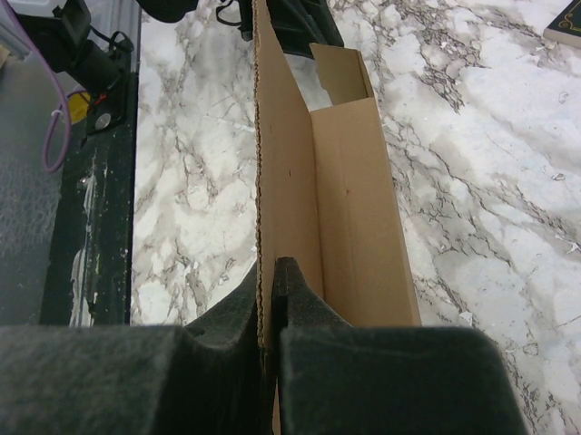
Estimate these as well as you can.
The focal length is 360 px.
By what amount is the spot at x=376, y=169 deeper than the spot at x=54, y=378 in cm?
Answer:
19.8 centimeters.
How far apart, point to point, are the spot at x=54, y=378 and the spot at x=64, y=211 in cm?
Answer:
53.9 centimeters.
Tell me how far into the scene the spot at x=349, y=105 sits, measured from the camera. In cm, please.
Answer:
25.8 centimeters.
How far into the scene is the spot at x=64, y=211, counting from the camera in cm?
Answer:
48.5 centimeters.
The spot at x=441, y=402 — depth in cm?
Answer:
3.0 centimeters.
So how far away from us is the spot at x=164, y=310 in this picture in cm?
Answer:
36.1 centimeters.
